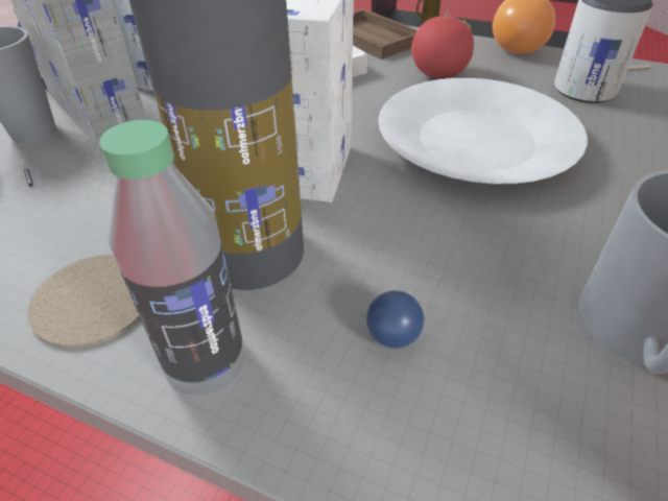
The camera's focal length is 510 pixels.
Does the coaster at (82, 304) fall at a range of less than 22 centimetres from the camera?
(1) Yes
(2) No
(2)
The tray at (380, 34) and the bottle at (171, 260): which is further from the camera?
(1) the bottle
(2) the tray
(2)
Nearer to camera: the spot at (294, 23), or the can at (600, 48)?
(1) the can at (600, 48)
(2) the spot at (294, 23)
(2)
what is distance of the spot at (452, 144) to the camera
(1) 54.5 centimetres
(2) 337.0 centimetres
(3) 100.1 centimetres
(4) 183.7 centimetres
(1)
